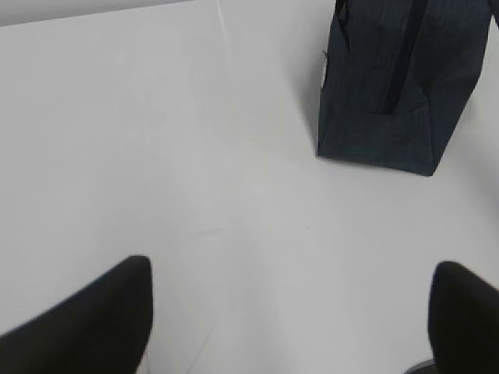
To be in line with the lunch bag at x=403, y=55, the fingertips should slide 8.9cm right.
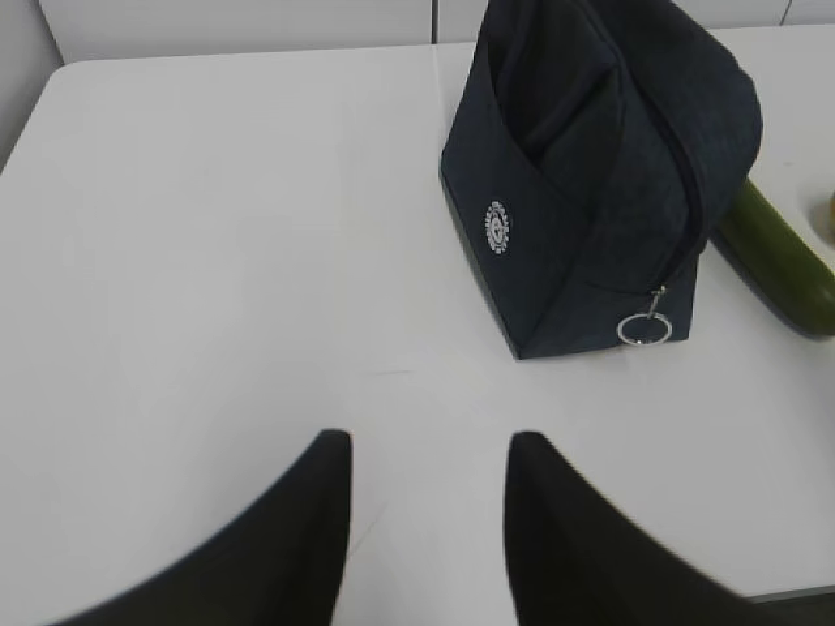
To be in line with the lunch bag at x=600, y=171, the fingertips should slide 8.1cm right.
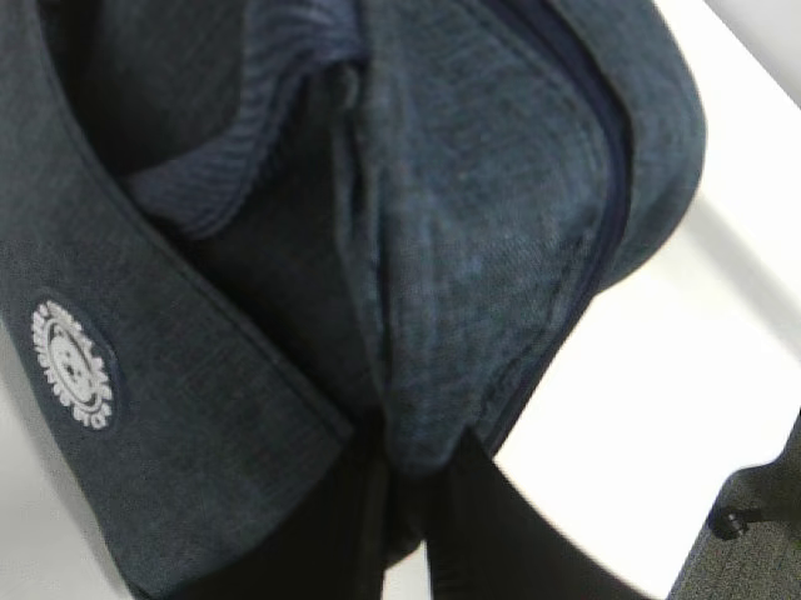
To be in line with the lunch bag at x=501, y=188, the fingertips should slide 1.3cm right.
